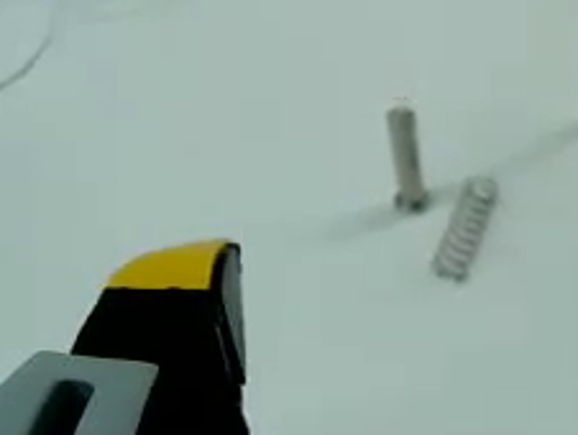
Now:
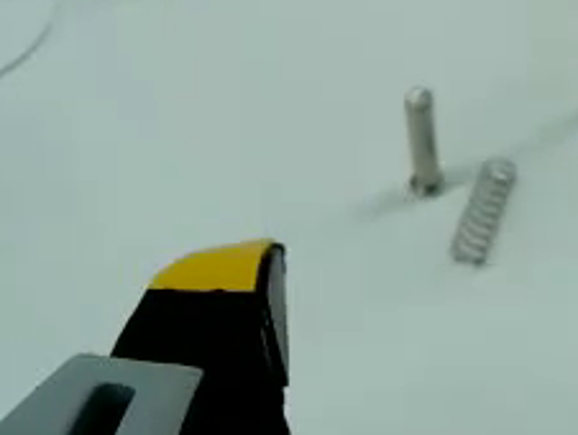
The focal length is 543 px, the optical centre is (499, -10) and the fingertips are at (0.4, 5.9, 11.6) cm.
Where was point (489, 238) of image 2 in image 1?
[471, 254]
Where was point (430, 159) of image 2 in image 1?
[415, 176]
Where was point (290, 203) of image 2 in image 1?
[269, 215]
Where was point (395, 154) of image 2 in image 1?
[378, 171]
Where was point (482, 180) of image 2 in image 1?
[464, 197]
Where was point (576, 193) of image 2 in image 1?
[558, 210]
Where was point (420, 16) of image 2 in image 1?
[407, 35]
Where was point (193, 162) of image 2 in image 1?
[178, 175]
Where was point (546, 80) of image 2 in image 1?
[530, 98]
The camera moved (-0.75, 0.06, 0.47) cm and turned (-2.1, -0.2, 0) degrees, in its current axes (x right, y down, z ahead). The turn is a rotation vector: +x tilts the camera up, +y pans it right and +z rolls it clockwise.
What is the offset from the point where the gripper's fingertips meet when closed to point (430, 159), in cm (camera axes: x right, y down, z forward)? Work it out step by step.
Match in image 1: (415, 176)
Lens distortion: too large to triangulate
Depth by eye ~ 22.8 cm
Right of the camera ~ -3.0 cm
Down from the camera ~ 7.4 cm
From the fingertips = (right, down, depth) - fingertips = (-3.0, 7.4, 22.8) - (0.4, 5.9, 11.6) = (-3.4, 1.5, 11.2) cm
Between the fingers? no
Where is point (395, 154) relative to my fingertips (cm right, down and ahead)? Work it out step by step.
Match in image 1: (378, 171)
Lens distortion: too large to triangulate
Depth by eye ~ 26.0 cm
Right of the camera ~ -5.2 cm
Down from the camera ~ 8.3 cm
From the fingertips = (right, down, depth) - fingertips = (-5.2, 8.3, 26.0) - (0.4, 5.9, 11.6) = (-5.6, 2.4, 14.4) cm
Between the fingers? no
